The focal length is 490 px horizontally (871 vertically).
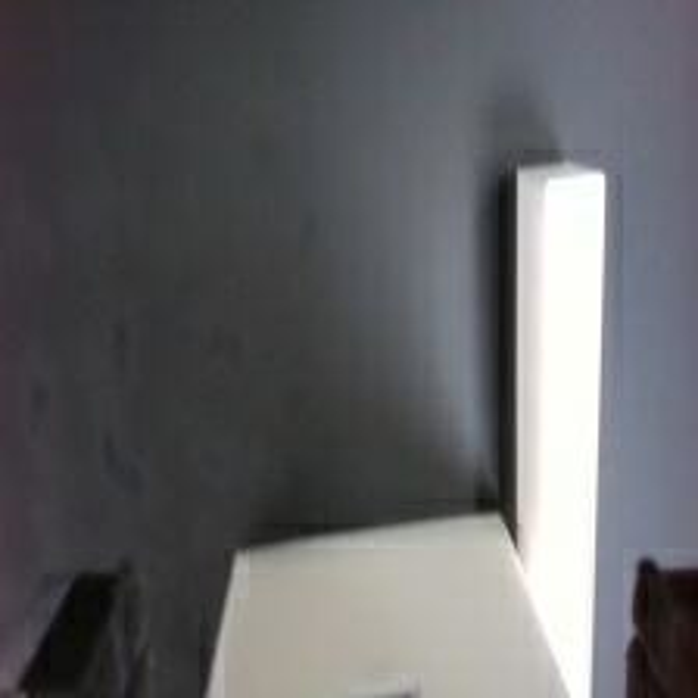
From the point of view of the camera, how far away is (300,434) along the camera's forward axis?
214 millimetres

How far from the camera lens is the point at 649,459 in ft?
0.724

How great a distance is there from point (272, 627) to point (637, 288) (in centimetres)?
16.9

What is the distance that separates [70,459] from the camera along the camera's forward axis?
212 millimetres

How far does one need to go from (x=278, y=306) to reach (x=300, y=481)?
45mm

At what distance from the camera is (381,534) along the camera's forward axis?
0.718 ft

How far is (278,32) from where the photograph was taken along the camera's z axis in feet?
0.623

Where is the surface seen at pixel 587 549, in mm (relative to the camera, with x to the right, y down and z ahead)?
(91, 45, 192)

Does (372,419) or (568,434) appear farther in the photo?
(372,419)

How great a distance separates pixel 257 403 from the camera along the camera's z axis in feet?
0.693

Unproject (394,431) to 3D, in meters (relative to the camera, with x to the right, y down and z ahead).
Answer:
(0.018, 0.022, 0.215)

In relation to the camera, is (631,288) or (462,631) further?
(631,288)

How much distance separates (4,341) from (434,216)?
0.180 meters

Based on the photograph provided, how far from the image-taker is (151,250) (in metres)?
0.200

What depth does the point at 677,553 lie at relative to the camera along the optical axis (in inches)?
8.99

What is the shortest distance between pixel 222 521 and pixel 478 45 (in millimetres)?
155

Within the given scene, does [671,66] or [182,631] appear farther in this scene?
[182,631]

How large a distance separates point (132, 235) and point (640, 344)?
0.703 ft

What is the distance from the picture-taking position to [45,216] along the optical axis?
0.646 feet

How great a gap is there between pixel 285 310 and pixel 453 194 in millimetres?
74

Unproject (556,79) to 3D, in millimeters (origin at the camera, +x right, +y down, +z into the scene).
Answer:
(80, -59, 196)
